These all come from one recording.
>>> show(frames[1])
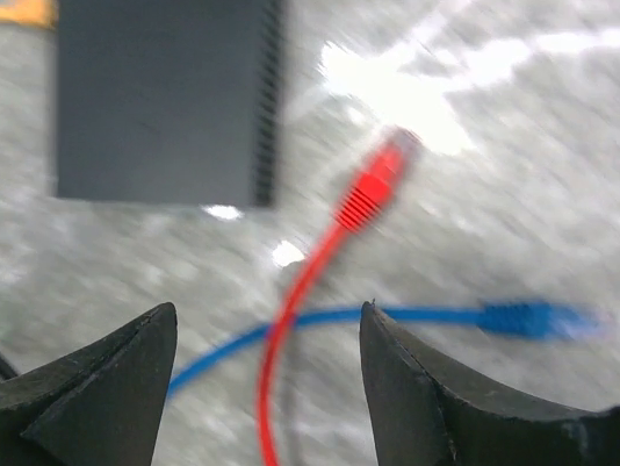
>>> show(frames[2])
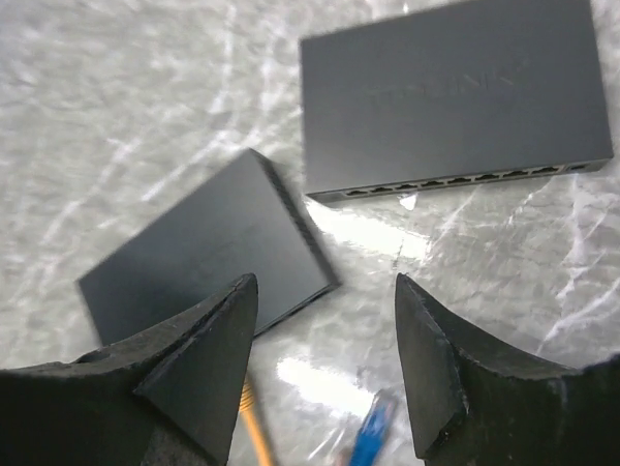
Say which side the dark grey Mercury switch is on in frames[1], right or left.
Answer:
left
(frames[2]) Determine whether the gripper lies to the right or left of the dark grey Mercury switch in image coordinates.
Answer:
left
